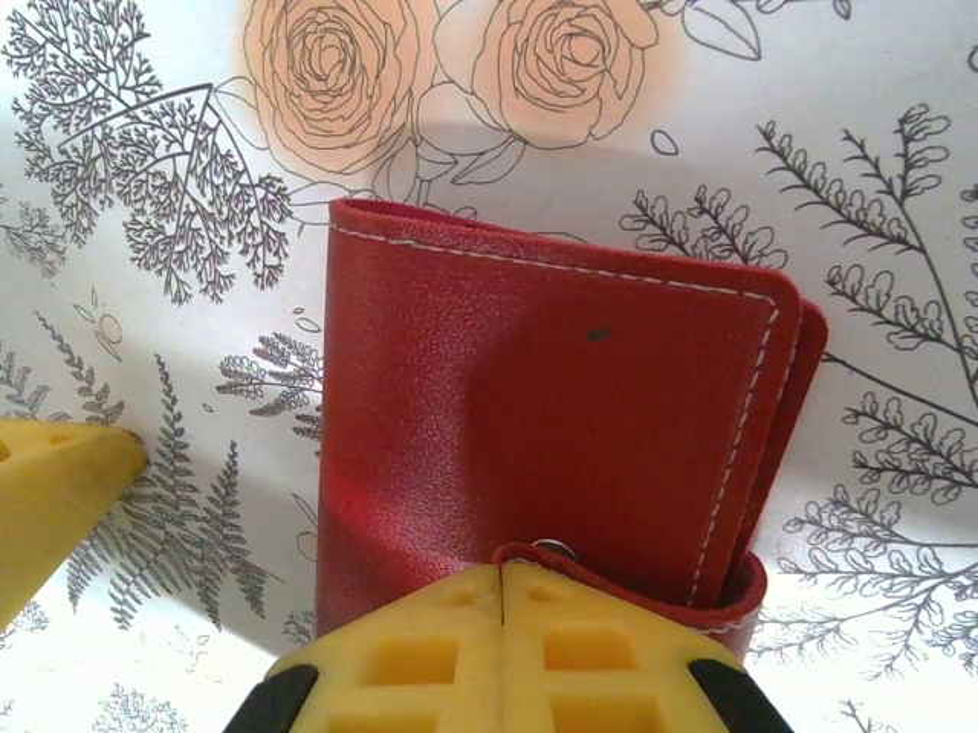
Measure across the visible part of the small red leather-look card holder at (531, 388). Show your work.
Physical span ≈ 7.5 cm
Edge pixels: (324, 415), (787, 438)
Span in pixels = √((787 − 324)² + (438 − 415)²) = 464 px
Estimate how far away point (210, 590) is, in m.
0.160
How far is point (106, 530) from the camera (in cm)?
17.2
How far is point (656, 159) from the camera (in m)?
0.088
